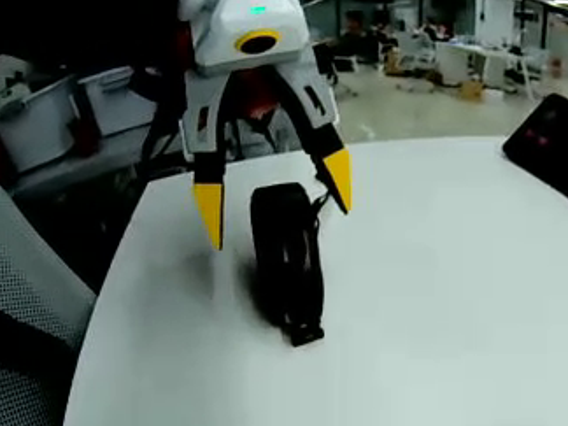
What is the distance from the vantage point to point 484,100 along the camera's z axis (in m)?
3.339

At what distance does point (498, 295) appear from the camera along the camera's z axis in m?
0.255

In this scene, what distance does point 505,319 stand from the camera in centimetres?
23.3

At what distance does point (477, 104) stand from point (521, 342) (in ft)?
12.189

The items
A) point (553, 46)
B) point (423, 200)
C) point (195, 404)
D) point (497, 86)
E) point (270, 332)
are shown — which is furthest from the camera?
point (553, 46)

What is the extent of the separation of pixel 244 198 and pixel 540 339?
14.45 inches

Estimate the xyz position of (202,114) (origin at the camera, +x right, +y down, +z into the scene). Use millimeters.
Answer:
(-62, -74, 267)

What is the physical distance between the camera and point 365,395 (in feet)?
0.665

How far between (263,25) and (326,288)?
0.204m

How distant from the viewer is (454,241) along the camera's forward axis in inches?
12.90

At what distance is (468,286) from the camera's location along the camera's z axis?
271 millimetres

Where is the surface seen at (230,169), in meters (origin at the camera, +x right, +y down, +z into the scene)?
(-0.084, -0.069, 0.576)

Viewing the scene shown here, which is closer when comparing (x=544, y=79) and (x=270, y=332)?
(x=270, y=332)

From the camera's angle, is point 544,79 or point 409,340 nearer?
point 409,340

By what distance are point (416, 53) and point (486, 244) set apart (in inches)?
187.28

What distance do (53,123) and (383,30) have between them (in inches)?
194.05

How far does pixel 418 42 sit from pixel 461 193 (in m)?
4.753

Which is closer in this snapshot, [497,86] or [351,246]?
[351,246]

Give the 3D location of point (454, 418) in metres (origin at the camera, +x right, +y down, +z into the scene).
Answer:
(0.097, 0.119, 0.175)

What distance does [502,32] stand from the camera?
4.174 m

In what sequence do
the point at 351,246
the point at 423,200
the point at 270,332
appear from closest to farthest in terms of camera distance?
the point at 270,332 → the point at 351,246 → the point at 423,200

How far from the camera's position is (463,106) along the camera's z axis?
320.9cm

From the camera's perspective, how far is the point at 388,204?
16.02 inches
